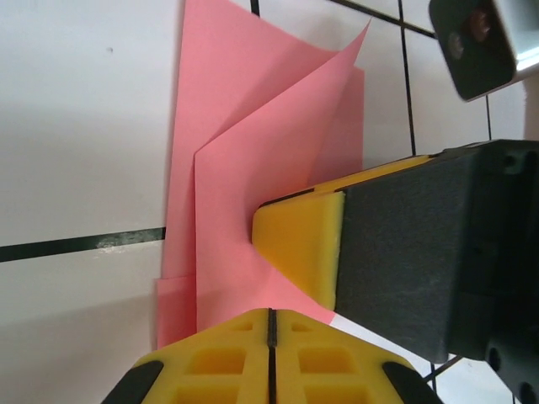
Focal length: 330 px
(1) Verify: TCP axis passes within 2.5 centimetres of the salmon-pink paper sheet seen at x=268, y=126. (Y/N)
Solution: N
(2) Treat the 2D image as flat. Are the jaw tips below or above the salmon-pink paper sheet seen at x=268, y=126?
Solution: below
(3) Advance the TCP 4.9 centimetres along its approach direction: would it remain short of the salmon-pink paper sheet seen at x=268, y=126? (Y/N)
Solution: Y
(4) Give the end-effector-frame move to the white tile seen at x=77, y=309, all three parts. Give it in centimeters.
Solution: left: 5.5 / up: 0.4 / forward: 0.1
